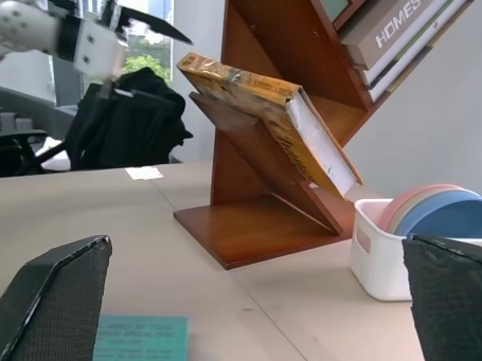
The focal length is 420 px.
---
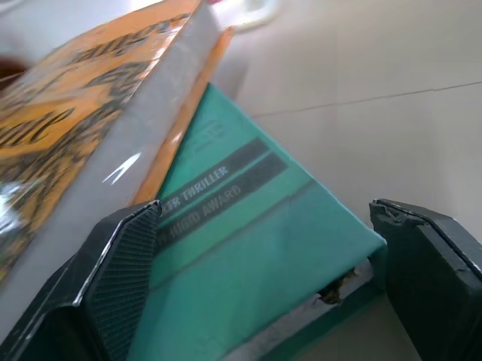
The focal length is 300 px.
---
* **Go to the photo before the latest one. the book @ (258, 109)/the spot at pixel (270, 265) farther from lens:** spot at pixel (270, 265)
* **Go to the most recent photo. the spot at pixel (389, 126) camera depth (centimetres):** 12.9
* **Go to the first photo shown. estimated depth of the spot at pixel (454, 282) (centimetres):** 8.1
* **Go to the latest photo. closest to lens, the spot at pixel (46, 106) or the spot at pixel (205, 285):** spot at pixel (205, 285)
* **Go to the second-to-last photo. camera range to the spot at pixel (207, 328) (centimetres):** 39.9
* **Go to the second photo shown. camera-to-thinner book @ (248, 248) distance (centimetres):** 8.7
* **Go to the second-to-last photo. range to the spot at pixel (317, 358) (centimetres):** 36.9
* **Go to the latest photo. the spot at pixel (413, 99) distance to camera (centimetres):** 13.4
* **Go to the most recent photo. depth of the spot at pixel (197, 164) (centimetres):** 12.1
